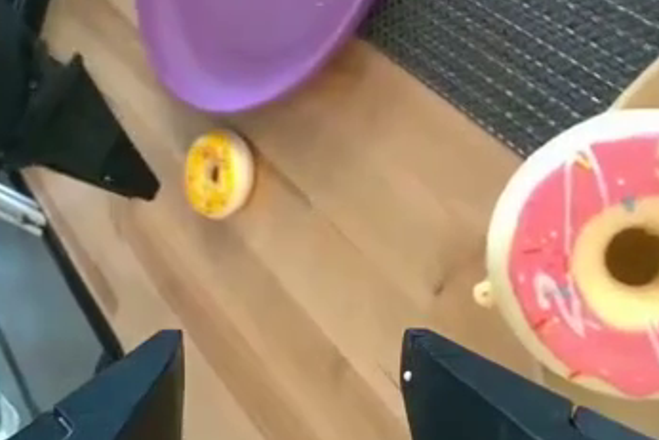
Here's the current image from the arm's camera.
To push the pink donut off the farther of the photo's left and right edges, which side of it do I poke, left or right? right
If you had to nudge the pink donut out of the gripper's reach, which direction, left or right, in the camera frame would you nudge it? right
